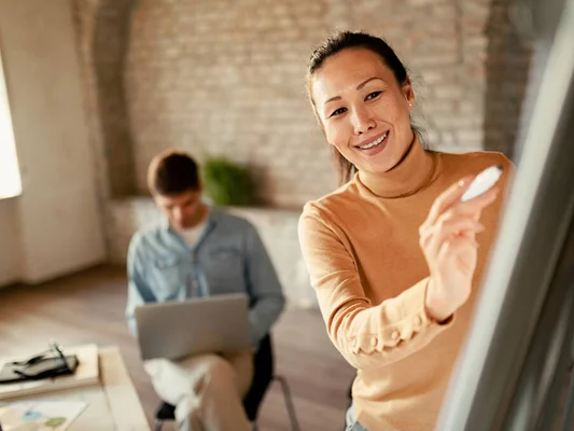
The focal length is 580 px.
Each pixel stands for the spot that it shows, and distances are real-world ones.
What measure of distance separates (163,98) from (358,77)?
15.1ft

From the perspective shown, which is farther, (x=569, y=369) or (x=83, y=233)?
(x=83, y=233)

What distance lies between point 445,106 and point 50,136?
324 centimetres

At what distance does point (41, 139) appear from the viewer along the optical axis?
15.7 ft

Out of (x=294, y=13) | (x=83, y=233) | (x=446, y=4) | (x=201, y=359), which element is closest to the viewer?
(x=201, y=359)

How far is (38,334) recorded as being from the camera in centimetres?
380

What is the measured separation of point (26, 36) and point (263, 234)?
2406mm

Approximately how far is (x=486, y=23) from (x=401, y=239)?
2.83 m

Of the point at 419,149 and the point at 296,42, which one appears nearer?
the point at 419,149

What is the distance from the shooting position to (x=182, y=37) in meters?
4.89

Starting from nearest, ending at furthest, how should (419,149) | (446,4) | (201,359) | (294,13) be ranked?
(419,149)
(201,359)
(446,4)
(294,13)

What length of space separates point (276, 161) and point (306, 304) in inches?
46.4

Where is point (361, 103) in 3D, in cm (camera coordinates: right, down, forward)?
(10, -16, 82)

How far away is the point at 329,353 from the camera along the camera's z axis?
11.0 ft

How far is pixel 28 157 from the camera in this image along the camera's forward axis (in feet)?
15.4

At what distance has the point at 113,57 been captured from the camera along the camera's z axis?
5243 millimetres

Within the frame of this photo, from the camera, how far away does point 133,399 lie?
1.57 m

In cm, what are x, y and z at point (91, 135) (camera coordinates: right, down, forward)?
(-178, -73, 525)

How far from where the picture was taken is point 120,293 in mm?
4603

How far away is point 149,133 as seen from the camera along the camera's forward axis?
5.36 metres

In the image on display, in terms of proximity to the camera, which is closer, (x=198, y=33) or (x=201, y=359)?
(x=201, y=359)

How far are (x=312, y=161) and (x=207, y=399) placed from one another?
2774 millimetres

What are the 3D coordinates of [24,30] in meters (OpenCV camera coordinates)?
(-2.03, -1.43, 4.47)
